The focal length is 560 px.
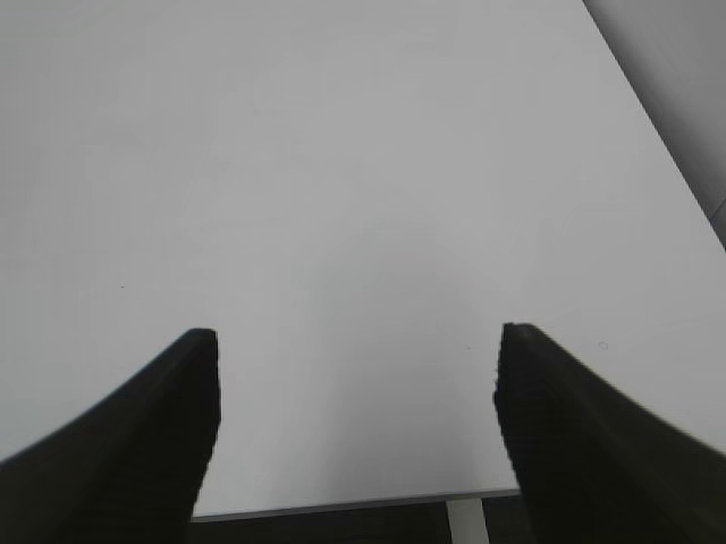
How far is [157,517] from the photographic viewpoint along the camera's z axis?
8.8 cm

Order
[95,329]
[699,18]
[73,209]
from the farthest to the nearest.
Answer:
[699,18] > [73,209] > [95,329]

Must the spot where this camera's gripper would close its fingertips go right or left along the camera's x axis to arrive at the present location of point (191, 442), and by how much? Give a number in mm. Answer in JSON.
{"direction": "left", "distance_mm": 31}

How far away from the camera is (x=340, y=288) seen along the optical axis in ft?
1.327

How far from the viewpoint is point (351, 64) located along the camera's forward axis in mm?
556

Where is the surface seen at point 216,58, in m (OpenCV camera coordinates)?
(-0.149, -0.193, 0.559)

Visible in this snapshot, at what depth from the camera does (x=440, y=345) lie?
0.379m

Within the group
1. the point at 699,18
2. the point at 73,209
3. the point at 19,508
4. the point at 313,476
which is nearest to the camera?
the point at 19,508

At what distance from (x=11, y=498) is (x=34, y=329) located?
14.60 inches

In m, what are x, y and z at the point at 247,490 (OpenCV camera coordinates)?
(-0.068, 0.139, 0.325)

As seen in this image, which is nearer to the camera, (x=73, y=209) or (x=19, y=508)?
(x=19, y=508)

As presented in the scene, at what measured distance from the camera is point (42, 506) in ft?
0.204

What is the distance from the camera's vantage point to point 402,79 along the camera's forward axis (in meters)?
0.542

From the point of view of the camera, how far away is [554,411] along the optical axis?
91 millimetres

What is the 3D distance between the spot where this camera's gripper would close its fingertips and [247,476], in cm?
24.3

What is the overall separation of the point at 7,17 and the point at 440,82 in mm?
466

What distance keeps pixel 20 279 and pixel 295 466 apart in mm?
246

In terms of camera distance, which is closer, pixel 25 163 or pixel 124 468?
pixel 124 468

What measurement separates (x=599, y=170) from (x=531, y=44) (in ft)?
0.583

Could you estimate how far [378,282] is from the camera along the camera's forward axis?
0.407 metres

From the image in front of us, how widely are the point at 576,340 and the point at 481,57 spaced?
0.315m

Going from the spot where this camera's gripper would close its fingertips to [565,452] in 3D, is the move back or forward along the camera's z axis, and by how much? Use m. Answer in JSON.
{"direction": "back", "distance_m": 0.033}

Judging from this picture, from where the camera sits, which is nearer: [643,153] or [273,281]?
[273,281]

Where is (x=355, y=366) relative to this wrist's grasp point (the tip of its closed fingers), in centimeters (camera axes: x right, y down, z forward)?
(-0.5, 5.1, 24.8)

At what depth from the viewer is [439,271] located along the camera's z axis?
1.357 feet

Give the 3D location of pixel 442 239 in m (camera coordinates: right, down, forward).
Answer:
(0.060, -0.009, 0.431)
